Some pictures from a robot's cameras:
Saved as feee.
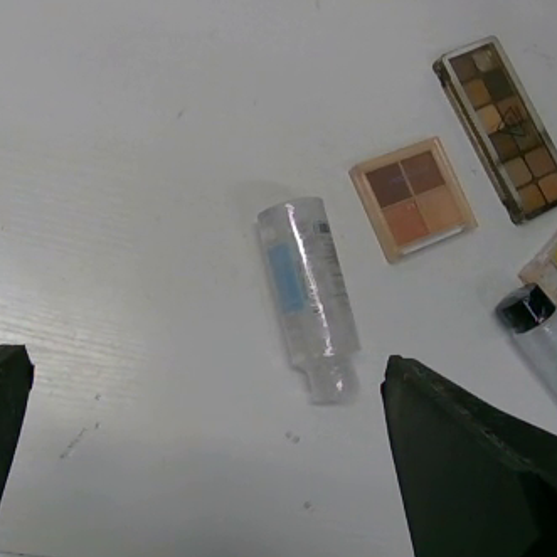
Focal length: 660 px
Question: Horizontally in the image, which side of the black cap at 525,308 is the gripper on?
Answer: left

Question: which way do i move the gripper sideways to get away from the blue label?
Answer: left

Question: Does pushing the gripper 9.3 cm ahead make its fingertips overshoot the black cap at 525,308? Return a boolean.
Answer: False

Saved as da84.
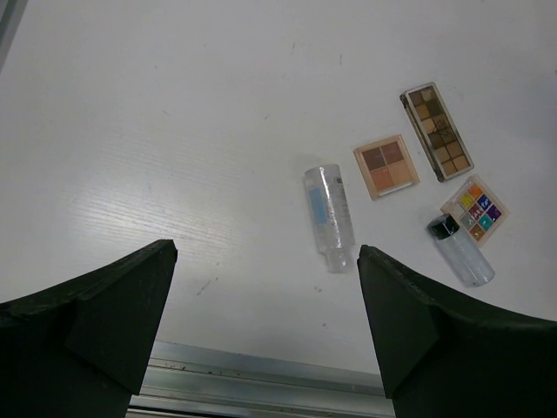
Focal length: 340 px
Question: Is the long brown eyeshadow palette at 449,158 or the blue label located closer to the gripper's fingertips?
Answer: blue label

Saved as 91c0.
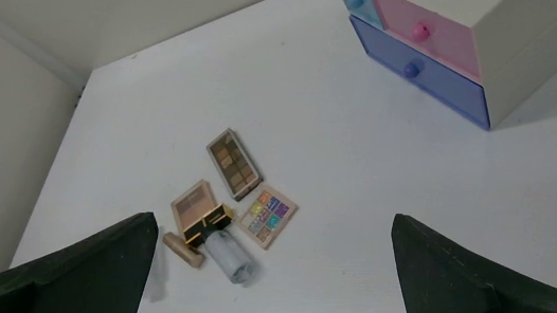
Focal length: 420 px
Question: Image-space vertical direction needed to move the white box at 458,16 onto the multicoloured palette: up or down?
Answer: down

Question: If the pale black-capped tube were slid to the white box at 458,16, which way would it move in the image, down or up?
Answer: up

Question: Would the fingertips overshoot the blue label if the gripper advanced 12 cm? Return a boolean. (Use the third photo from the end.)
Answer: False

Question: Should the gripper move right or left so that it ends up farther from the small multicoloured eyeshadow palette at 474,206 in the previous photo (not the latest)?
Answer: left

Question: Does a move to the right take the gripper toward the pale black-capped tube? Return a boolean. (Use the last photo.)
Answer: False

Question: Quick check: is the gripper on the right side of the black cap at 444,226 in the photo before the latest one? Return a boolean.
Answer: False

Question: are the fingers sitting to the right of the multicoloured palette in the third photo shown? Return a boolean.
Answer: True

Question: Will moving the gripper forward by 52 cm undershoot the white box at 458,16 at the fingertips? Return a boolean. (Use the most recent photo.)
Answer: False

